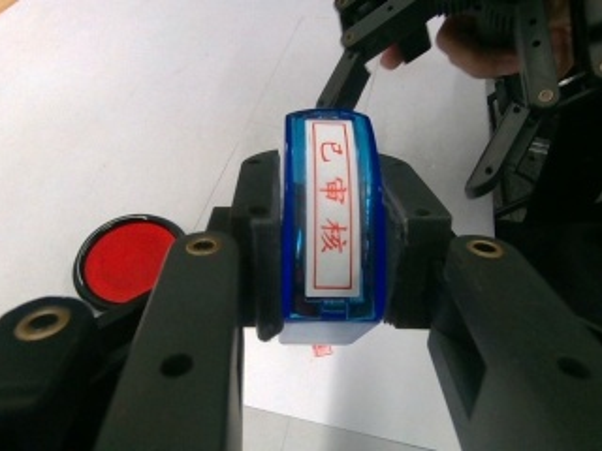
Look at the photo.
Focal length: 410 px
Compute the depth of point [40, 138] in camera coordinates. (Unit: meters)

approximately 0.313 m

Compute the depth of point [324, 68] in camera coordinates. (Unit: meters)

approximately 0.392 m

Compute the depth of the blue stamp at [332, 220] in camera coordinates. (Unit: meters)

approximately 0.096 m

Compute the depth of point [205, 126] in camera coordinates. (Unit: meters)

approximately 0.333 m

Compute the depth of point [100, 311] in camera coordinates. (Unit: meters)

approximately 0.223 m

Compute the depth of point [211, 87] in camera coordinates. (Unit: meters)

approximately 0.364 m

